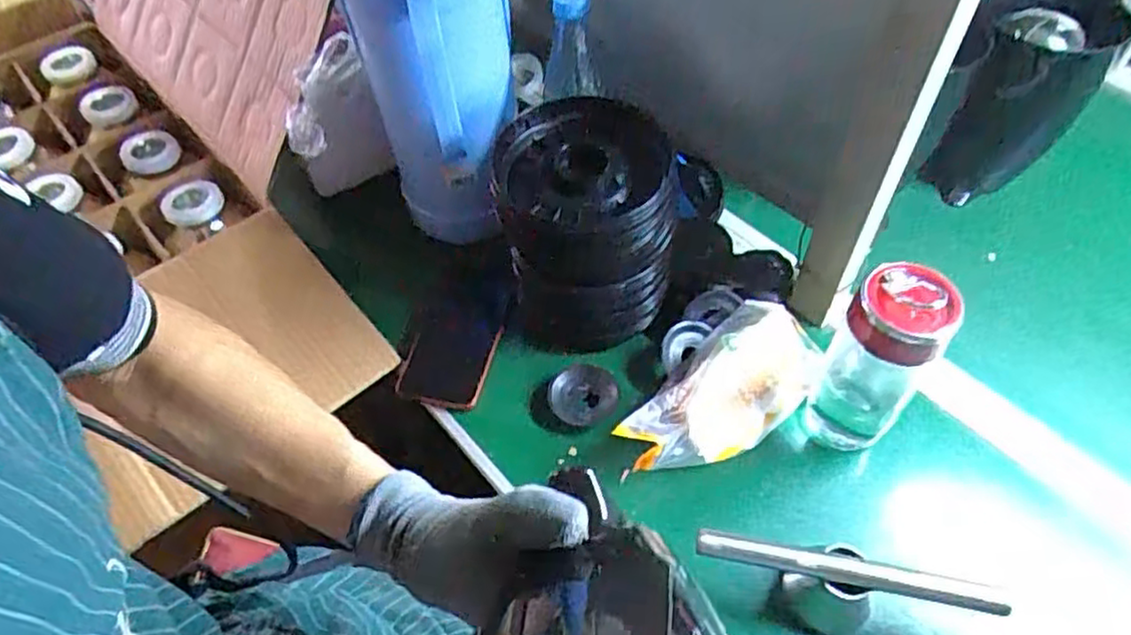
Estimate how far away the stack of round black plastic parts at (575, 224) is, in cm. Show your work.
Edges: (584, 96), (584, 353)
True size ≈ 22.3 cm
Size in the image = 353 − 96 = 257 px
Focal length ≈ 710 px
Distance = focal length × true size / size in the image = 710 × 22.3 / 257 = 61.6 cm
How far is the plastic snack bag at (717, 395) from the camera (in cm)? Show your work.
Edges: (633, 470), (792, 314)
True size ≈ 18.6 cm
Size in the image = √((792 − 633)² + (470 − 314)²) = 223 px
Distance = focal length × true size / size in the image = 710 × 18.6 / 223 = 59.2 cm
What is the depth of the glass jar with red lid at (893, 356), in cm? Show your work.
Edges: (932, 268), (825, 447)
True size ≈ 16.1 cm
Size in the image = √((932 − 825)² + (447 − 268)²) = 209 px
Distance = focal length × true size / size in the image = 710 × 16.1 / 209 = 54.7 cm
